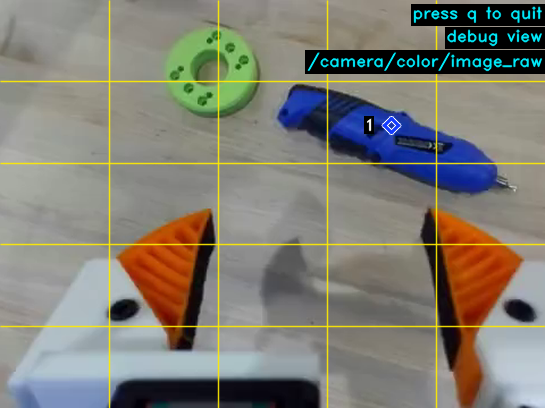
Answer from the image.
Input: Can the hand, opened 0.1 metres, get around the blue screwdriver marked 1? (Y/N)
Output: Y
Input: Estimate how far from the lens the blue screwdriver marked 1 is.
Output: about 0.368 metres
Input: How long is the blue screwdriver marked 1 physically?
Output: about 0.227 metres
